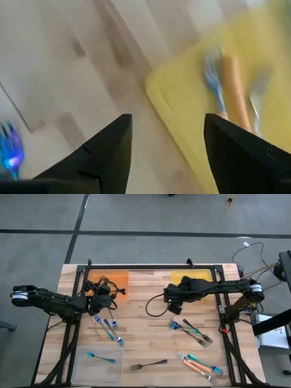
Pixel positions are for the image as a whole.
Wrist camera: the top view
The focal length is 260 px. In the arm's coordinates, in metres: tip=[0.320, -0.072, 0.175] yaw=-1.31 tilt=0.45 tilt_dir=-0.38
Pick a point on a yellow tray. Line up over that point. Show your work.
Yellow tray: pixel (270, 101)
Where the gripper would land: (114, 99)
Error right in the picture ≈ 0.222 m
Error up in the picture ≈ -0.006 m
Picture right, in the arm's axes = (cos(yaw), sin(yaw)) = (cos(-1.31), sin(-1.31)) = (0.258, -0.966)
Picture up, in the arm's axes = (-sin(yaw), cos(yaw)) = (0.966, 0.258)
Move = error right × picture right + error up × picture up = 0.222 × (0.258, -0.966) + (-0.006) × (0.966, 0.258) = (0.051, -0.216) m
New position = tip + move = (0.320, -0.072) + (0.051, -0.216) = (0.371, -0.288) m
Distance to move = √(0.051² + (-0.216)²) = 0.222 m
Lined up to begin with (within 0.02 m)? 0.222 ≥ 0.02, so no
